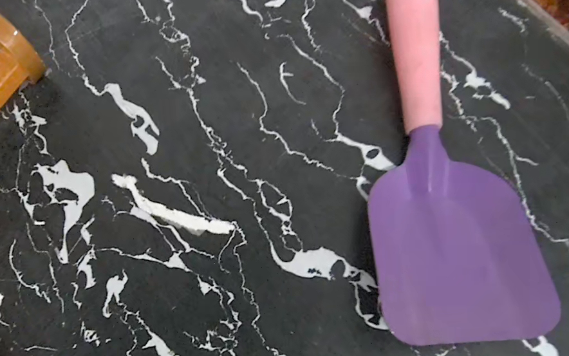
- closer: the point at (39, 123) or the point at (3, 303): The point at (3, 303).
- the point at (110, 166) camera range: 23.9 centimetres.
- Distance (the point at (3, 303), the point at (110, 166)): 9.1 centimetres.
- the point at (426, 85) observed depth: 24.2 centimetres.
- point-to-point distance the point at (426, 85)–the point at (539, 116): 6.5 centimetres.
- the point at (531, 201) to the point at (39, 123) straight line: 27.1 centimetres.
